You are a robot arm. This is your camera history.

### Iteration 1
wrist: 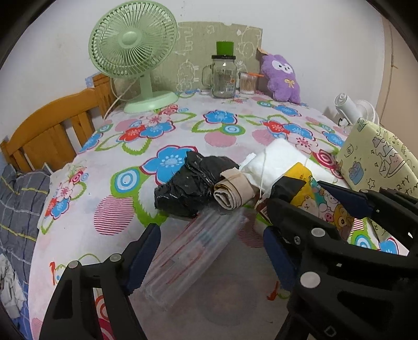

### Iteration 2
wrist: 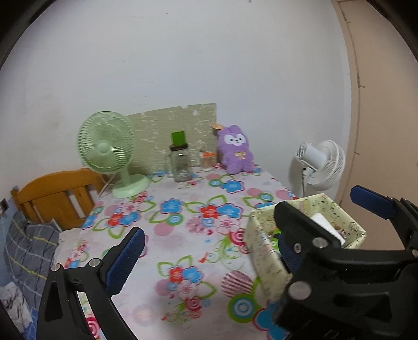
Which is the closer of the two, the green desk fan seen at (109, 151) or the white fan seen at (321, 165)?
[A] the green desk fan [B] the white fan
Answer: A
